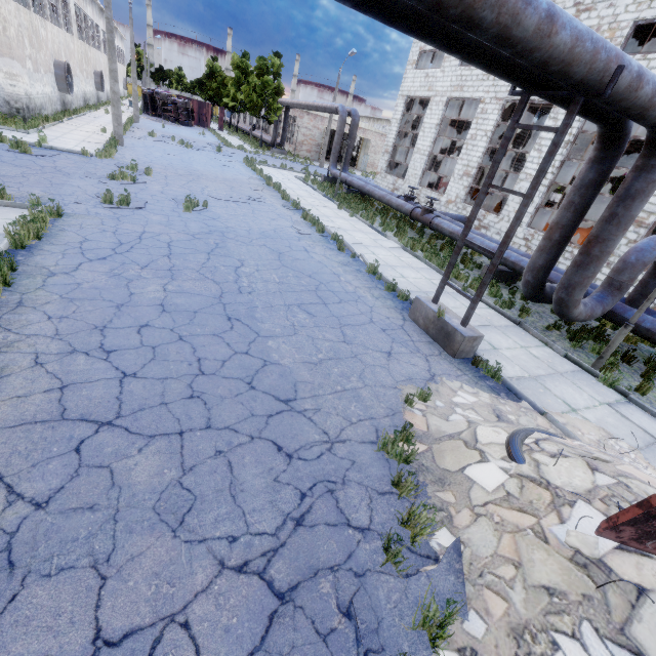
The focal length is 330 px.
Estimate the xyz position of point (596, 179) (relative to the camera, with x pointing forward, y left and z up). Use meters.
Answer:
(7.23, -5.91, 3.27)

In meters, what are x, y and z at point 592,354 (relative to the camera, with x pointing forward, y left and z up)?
(8.98, -7.26, -0.72)

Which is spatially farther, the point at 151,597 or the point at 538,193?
the point at 538,193

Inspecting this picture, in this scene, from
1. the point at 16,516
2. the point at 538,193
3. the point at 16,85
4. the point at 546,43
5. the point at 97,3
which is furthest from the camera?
the point at 97,3

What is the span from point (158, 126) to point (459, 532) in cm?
4244

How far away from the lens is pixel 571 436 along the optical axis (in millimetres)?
5473

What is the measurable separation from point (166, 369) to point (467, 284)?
10437 millimetres

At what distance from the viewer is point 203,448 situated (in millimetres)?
3844

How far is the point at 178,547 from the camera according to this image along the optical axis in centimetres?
295

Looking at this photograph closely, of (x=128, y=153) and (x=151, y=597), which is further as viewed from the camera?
(x=128, y=153)

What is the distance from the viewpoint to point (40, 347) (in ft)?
15.0

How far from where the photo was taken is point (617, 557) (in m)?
2.92

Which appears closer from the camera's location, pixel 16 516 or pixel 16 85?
pixel 16 516

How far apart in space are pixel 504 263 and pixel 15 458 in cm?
1361

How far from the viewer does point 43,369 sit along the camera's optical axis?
14.0ft

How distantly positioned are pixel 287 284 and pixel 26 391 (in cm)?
537

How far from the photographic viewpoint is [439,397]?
5633 millimetres

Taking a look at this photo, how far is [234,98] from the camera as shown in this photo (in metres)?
46.2

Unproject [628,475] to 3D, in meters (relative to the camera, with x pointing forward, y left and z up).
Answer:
(3.59, -3.29, -1.61)

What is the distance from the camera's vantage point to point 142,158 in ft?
58.2

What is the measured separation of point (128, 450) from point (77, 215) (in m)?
8.27

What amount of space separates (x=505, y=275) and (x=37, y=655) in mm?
14491

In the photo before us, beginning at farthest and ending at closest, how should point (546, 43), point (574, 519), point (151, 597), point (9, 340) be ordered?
point (9, 340) > point (546, 43) > point (574, 519) > point (151, 597)
